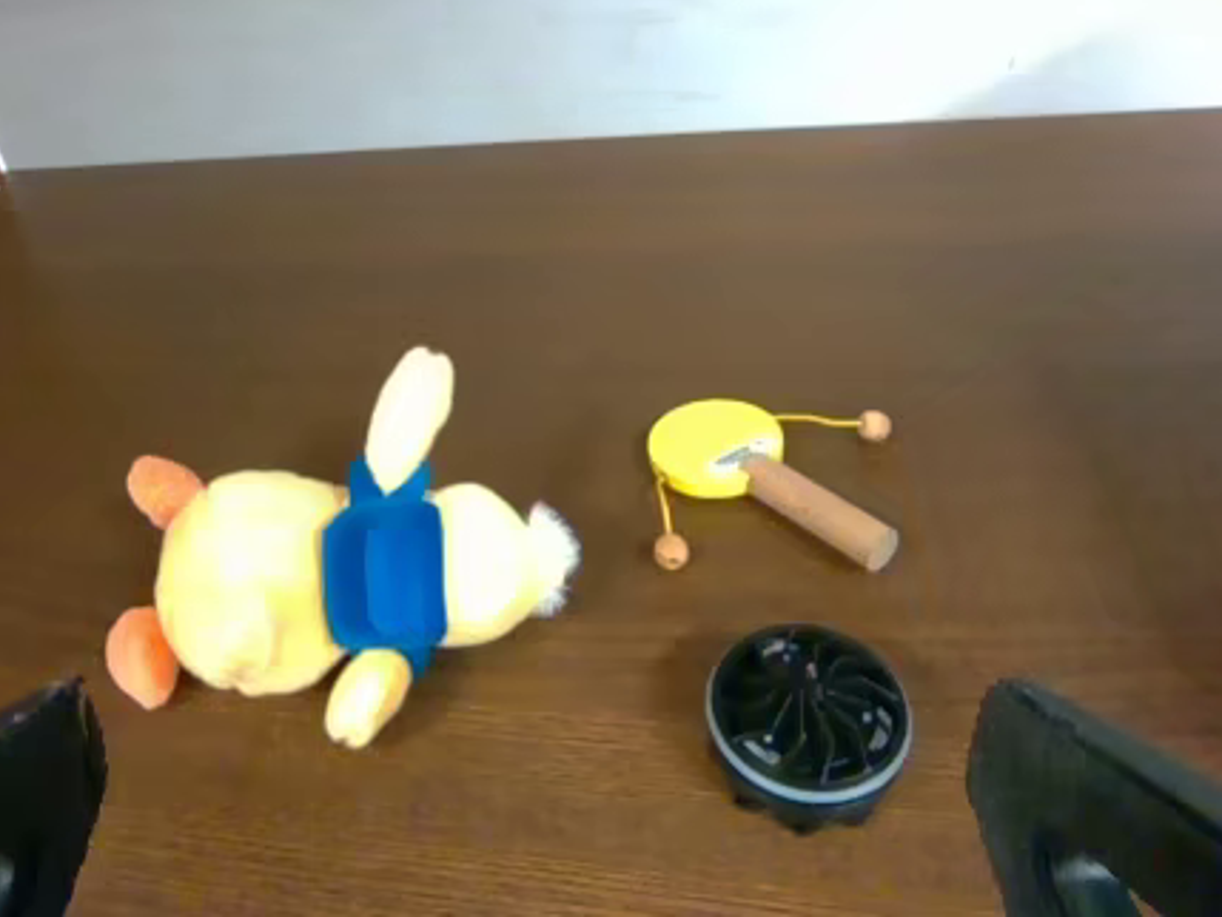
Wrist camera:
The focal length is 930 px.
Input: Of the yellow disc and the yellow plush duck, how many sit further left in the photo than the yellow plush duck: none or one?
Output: none
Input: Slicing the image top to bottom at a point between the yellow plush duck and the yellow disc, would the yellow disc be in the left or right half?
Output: right
